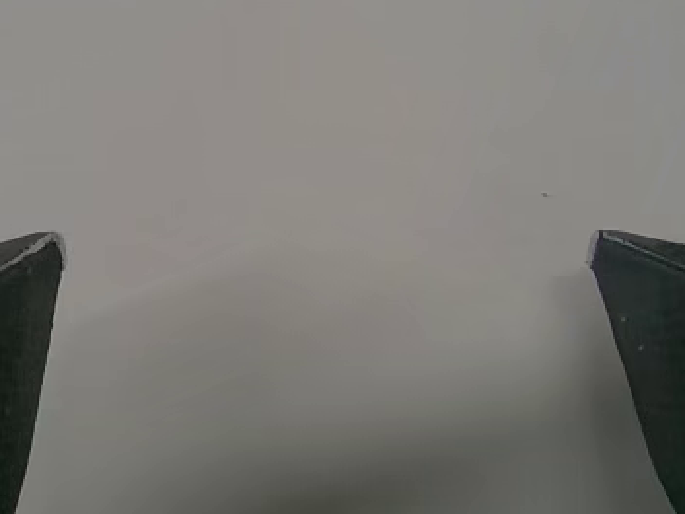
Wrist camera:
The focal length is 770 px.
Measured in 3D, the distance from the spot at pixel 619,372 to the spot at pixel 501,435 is 18 mm.
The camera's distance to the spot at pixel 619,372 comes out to 106 mm.
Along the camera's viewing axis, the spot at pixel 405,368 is 111 mm out.
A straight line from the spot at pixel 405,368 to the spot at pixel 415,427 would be 8 mm long.
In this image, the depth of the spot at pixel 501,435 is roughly 104 mm.
